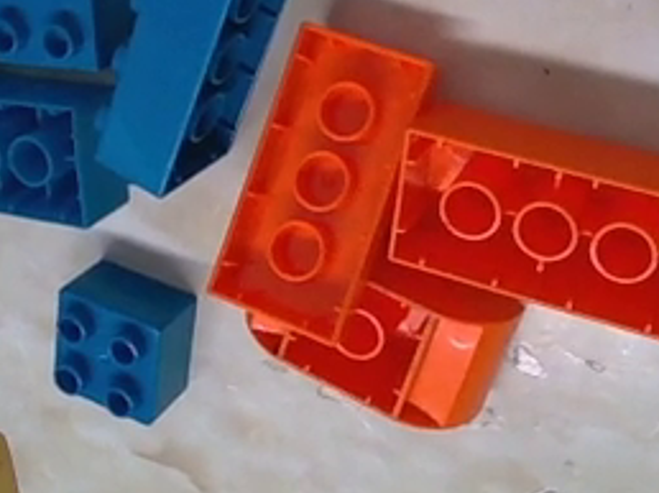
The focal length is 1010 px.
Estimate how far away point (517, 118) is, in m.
0.219
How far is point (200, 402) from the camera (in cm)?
28.2
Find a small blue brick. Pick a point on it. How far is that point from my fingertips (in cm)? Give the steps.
Where the fingertips would meet: at (367, 480), depth ≈ 9.3 cm
Small blue brick: at (123, 338), depth ≈ 25.5 cm
Ahead = object depth − fingertip depth = 25.5 − 9.3 = 16.2 cm
Right of the fingertips ≈ -6.1 cm
Down from the fingertips ≈ 2.5 cm
Total distance = √(ahead² + right² + down²) = √(16.2² + (-6.1)² + 2.5²) = 17.5 cm
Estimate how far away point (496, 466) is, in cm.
25.1
